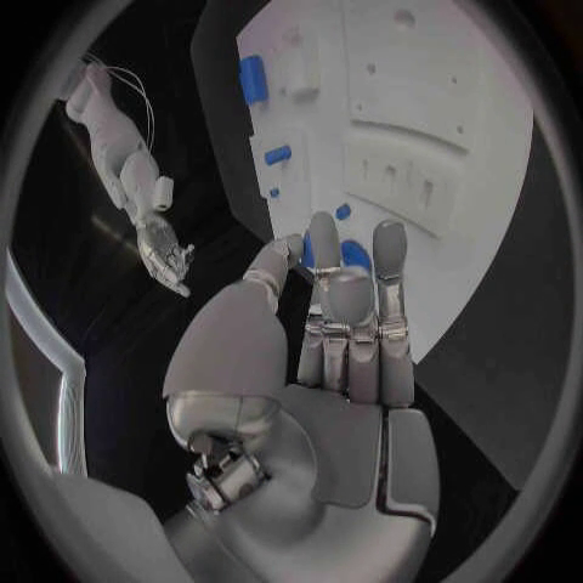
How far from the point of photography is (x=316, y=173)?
0.651ft

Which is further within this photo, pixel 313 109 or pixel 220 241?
pixel 220 241

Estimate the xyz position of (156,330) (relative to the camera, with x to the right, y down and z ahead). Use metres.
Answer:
(-0.858, 0.193, 0.781)

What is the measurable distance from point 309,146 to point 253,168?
19.1 cm

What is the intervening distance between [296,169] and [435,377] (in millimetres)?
320

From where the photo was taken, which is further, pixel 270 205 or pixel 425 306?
pixel 270 205

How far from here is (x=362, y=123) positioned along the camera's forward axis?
0.398 feet

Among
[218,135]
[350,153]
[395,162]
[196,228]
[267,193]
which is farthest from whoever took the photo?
[196,228]

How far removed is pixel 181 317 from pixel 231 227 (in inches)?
24.86

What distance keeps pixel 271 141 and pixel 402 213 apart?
0.204m

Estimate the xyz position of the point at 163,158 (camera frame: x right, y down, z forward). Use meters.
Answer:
(-0.720, -0.578, 0.604)

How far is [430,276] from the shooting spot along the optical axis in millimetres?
141

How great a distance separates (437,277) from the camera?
134 millimetres

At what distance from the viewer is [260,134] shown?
22.4 centimetres

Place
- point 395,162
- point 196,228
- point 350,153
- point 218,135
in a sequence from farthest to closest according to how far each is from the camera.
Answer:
point 196,228
point 218,135
point 350,153
point 395,162

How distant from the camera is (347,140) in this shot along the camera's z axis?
0.142 m

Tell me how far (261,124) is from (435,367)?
0.412 m

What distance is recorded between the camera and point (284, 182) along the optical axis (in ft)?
0.790

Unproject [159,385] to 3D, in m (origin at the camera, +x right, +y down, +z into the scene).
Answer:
(-0.684, 0.378, 0.603)

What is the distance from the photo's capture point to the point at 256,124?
22.9 cm

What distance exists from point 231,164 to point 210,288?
0.657 metres

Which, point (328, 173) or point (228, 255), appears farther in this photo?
point (228, 255)

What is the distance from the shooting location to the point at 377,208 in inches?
6.21
